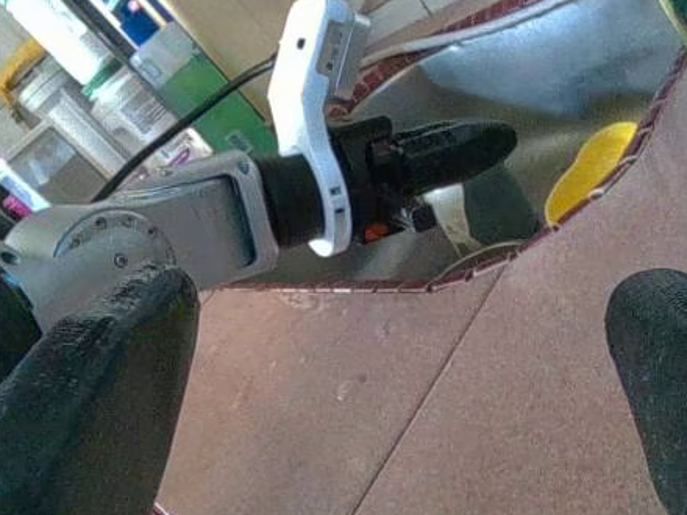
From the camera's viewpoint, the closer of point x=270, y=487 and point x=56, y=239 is point x=56, y=239.
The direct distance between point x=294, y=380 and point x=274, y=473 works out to 5.6 centimetres.
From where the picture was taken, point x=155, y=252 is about 25.2 centimetres away.
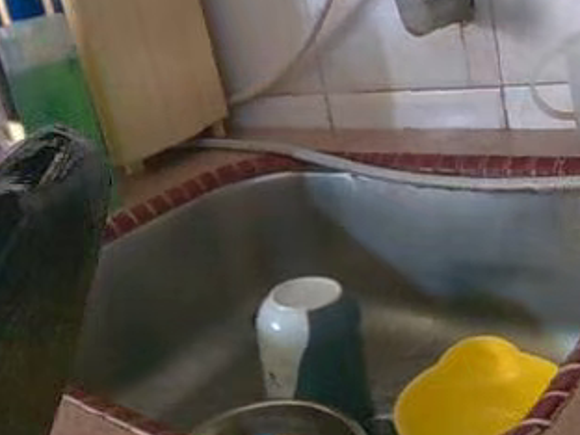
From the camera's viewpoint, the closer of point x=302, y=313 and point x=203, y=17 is point x=302, y=313.
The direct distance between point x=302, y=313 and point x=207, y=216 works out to 16.8 centimetres.
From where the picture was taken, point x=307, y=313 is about 54.4 centimetres away.
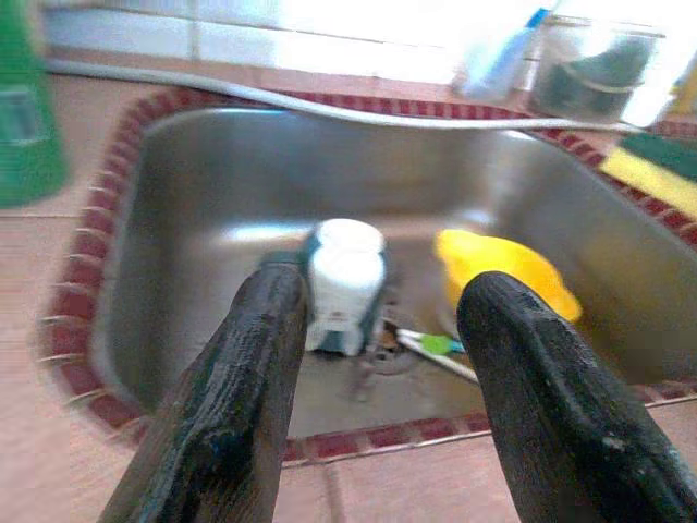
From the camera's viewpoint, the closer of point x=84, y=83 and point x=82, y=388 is point x=82, y=388.
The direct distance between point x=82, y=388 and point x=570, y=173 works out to 43.6 centimetres.
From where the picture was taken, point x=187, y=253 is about 38.1 centimetres away.
